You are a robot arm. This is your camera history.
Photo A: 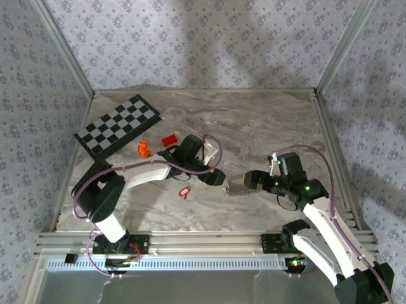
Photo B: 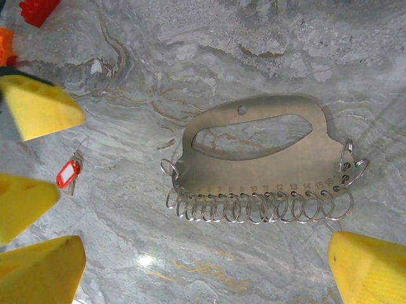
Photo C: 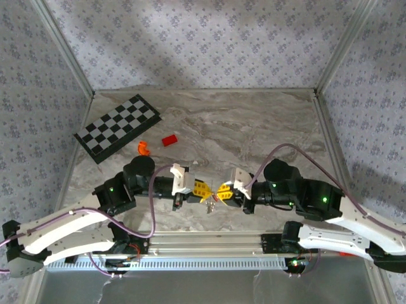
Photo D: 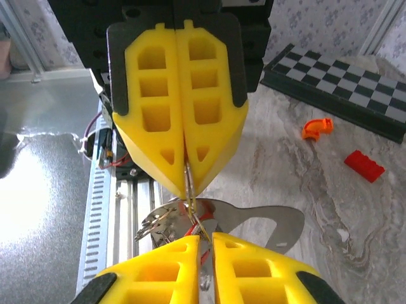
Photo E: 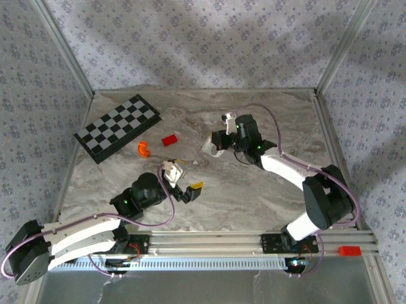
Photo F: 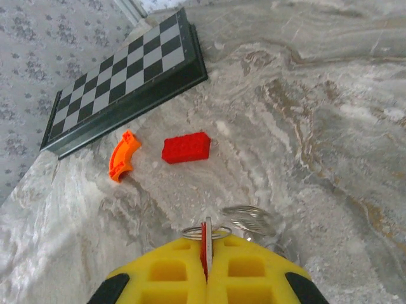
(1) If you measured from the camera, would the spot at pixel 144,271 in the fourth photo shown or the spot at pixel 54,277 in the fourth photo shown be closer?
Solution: The spot at pixel 144,271 in the fourth photo shown
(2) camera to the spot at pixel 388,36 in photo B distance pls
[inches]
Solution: Approximately 6.3 inches
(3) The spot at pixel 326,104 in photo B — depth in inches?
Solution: Approximately 7.0 inches
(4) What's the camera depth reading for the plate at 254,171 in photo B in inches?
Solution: Approximately 7.9 inches
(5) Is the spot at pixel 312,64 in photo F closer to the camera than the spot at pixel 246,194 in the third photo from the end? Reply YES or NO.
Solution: YES
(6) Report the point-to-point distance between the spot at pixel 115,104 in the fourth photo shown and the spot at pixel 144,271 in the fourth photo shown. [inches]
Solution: Approximately 2.2 inches
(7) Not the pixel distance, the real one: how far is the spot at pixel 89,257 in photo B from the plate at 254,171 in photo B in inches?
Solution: Approximately 9.1 inches
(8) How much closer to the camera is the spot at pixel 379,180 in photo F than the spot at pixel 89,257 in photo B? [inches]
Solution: 3.1 inches
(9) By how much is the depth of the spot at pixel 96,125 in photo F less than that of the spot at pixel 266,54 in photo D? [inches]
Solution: 12.9 inches
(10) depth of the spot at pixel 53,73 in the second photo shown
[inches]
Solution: Approximately 13.8 inches
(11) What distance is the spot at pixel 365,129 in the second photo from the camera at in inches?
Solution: Approximately 6.5 inches
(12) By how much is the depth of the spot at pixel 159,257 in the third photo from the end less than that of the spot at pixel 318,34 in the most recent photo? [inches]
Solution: 10.3 inches
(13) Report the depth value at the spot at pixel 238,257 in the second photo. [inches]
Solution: Approximately 8.1 inches
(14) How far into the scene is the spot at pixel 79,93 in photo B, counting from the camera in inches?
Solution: Approximately 12.6 inches
